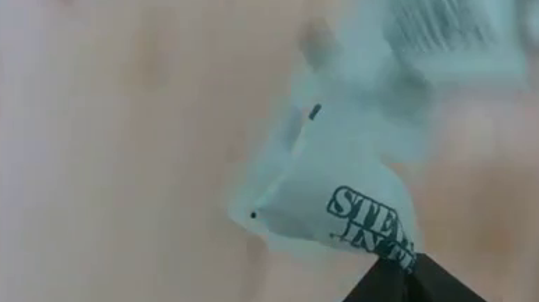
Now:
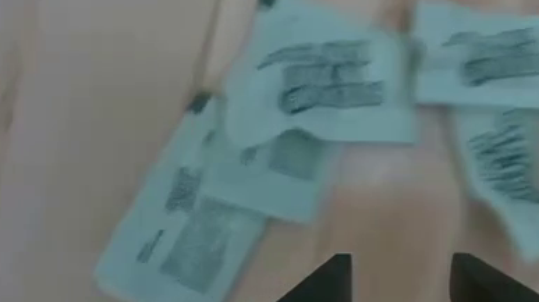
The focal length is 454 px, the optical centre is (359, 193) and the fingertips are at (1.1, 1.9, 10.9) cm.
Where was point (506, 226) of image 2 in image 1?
out of view
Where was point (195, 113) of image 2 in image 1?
[310, 63]
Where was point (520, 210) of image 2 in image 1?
out of view
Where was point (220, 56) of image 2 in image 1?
[331, 9]
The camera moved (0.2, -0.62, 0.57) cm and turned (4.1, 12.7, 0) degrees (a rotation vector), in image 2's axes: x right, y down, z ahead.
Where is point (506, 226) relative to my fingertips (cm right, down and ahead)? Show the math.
Same point in image 1: out of view, so can't triangulate
Depth: about 14.5 cm
Right of the camera = (x - centre x) * depth / focal length = (506 - 359) * 14.5 / 454 = 4.7 cm
Down from the camera = (y - centre y) * depth / focal length = (226 - 193) * 14.5 / 454 = 1.1 cm
Offset = (right, down, depth) - fingertips = (4.7, 1.1, 14.5) - (1.1, 1.9, 10.9) = (3.6, -0.8, 3.6) cm
Between the fingers? no
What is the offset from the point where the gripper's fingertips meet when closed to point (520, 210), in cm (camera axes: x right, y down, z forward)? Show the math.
Same point in image 1: out of view, so can't triangulate
Depth: about 14.7 cm
Right of the camera = (x - centre x) * depth / focal length = (520 - 359) * 14.7 / 454 = 5.2 cm
Down from the camera = (y - centre y) * depth / focal length = (210 - 193) * 14.7 / 454 = 0.6 cm
Offset = (right, down, depth) - fingertips = (5.2, 0.6, 14.7) - (1.1, 1.9, 10.9) = (4.1, -1.3, 3.8) cm
Between the fingers? no
